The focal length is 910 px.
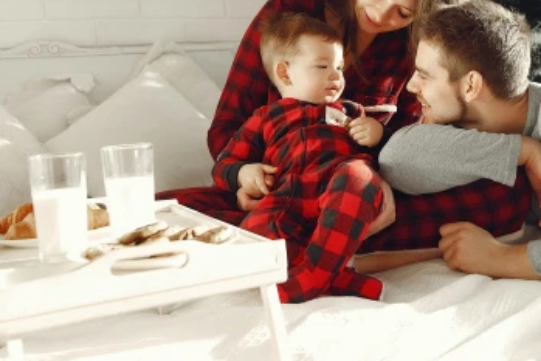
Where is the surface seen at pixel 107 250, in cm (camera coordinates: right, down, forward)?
(-21, 9, 125)

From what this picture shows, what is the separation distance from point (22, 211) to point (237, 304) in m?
0.45

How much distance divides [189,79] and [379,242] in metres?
1.22

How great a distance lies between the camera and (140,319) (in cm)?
171

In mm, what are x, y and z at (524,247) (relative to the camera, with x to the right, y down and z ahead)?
(488, 130, 1719)

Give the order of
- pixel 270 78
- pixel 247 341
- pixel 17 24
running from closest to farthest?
pixel 247 341
pixel 270 78
pixel 17 24

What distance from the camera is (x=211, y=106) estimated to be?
9.45 feet

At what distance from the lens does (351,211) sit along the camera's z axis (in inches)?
65.8

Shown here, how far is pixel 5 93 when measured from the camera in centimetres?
299

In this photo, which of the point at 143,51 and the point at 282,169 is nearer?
the point at 282,169

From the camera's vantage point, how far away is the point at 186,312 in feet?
5.62

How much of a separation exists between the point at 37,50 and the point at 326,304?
174 centimetres

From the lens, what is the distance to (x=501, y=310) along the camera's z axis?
1.53 m

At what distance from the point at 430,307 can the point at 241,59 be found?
97 cm

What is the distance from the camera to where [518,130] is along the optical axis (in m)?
1.86

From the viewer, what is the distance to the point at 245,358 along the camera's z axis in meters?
1.44

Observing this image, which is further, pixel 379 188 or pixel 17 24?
pixel 17 24

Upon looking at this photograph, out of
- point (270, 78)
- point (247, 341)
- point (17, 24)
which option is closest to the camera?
point (247, 341)

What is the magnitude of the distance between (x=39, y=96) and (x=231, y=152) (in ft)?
3.28

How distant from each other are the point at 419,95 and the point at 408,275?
373 mm

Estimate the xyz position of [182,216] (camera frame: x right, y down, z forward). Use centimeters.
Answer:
(-15, 6, 161)

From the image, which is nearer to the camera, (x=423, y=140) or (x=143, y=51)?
(x=423, y=140)

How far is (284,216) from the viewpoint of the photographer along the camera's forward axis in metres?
1.81
